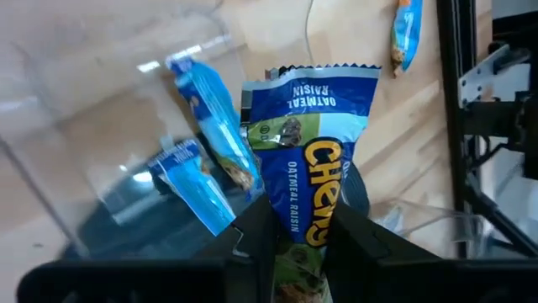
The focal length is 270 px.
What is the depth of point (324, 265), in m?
0.084
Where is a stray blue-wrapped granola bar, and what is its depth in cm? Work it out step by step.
Position in the image: (408, 20)
Edge pixels: (391, 36), (419, 38)
Size in the image = sqrt((419 - 391)**2 + (38 - 36)**2) = 28 px
Actual size ~ 3.5 cm
Depth = focal length * actual size / size in the image = 270 * 3.5 / 28 = 33.8 cm
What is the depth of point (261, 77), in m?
0.259
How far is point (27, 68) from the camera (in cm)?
17.0
